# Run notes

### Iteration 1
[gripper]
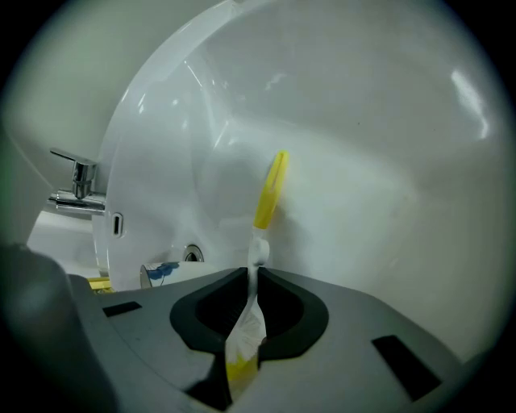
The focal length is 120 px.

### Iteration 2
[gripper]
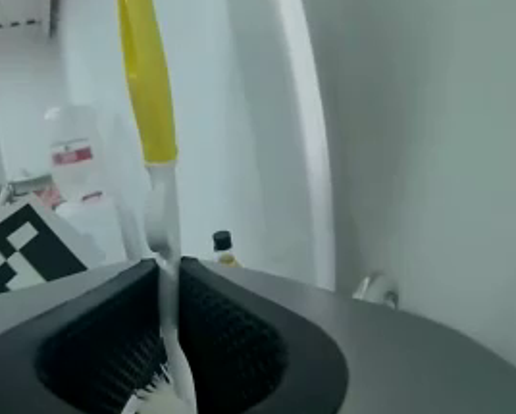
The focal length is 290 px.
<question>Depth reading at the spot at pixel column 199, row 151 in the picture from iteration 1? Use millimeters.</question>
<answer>Its depth is about 171 millimeters.</answer>
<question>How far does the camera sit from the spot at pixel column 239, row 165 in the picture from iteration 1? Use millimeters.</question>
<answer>About 163 millimeters from the camera.</answer>
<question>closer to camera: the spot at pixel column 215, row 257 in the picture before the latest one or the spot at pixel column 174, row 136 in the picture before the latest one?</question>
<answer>The spot at pixel column 174, row 136 in the picture before the latest one sits closer.</answer>
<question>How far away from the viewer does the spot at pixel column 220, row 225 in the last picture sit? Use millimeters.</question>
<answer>It's about 706 millimeters away.</answer>
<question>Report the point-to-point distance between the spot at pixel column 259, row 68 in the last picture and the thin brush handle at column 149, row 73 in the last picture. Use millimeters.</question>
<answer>458 millimeters</answer>
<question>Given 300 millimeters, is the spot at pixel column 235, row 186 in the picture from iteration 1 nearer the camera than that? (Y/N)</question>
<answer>Y</answer>
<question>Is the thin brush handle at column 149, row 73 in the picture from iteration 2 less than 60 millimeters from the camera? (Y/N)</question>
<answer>N</answer>
